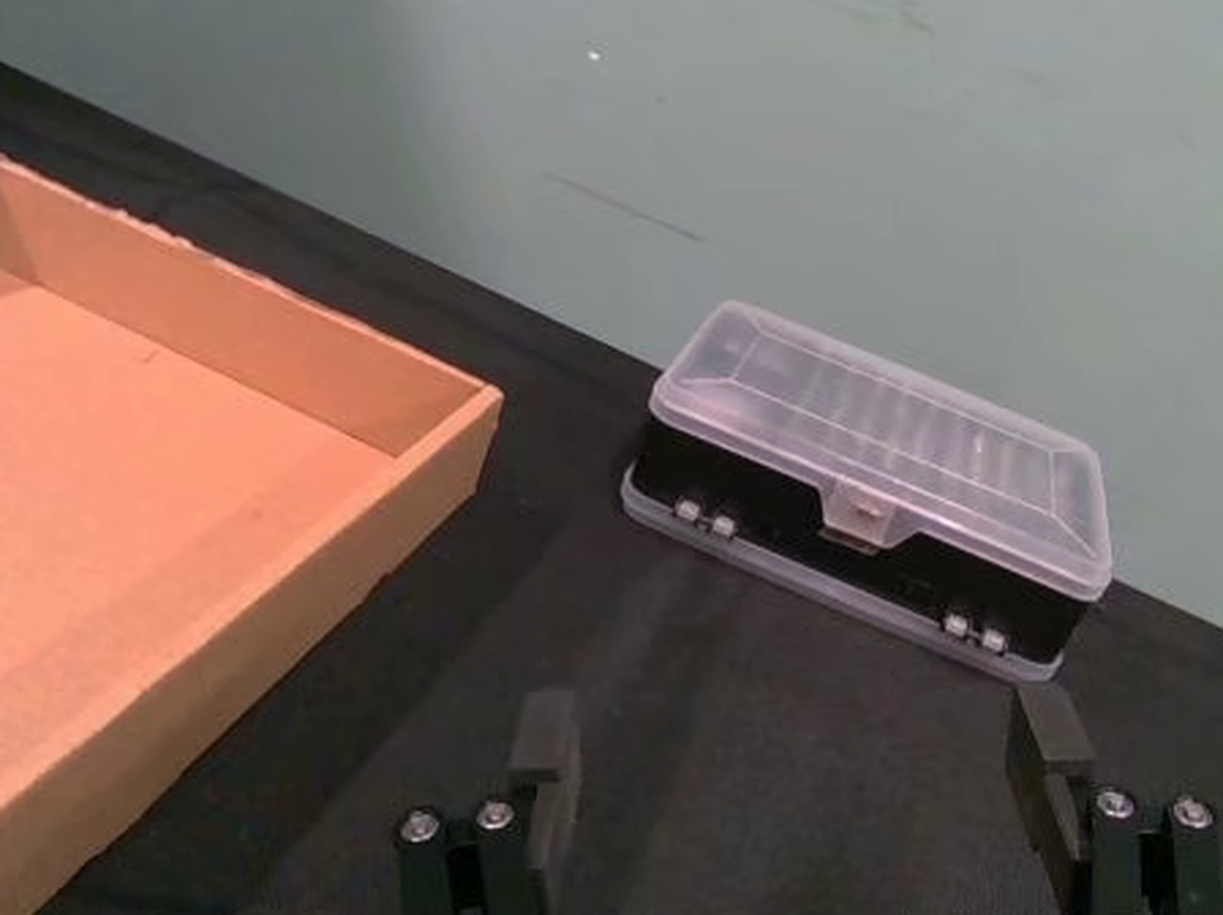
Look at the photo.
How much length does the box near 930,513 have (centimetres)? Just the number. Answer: 15.2
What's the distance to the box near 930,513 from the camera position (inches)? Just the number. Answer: 13.1
